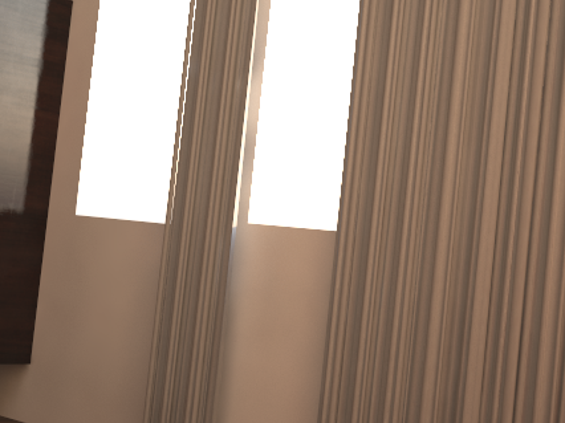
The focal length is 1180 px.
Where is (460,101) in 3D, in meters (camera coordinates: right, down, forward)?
(0.63, -0.39, 4.22)

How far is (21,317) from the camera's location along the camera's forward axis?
5563 mm

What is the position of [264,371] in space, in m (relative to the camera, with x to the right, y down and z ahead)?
(-0.07, 0.64, 4.77)

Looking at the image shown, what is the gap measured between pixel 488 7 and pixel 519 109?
411mm

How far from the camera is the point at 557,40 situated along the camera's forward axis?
4081 mm

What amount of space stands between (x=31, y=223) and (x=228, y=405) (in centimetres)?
141

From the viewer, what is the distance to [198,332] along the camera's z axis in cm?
487

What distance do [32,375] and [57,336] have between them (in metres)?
0.26

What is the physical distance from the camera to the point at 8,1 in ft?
17.6

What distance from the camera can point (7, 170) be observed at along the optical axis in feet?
17.8

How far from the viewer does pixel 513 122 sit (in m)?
4.15

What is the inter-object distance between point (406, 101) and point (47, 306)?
2157mm

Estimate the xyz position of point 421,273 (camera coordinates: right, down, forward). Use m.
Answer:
(0.50, 0.22, 4.32)

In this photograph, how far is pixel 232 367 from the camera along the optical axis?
4.87m

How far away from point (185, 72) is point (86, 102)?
734 mm

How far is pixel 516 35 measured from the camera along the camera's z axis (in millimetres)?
4162

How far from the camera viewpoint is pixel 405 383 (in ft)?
14.1

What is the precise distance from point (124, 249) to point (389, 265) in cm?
144
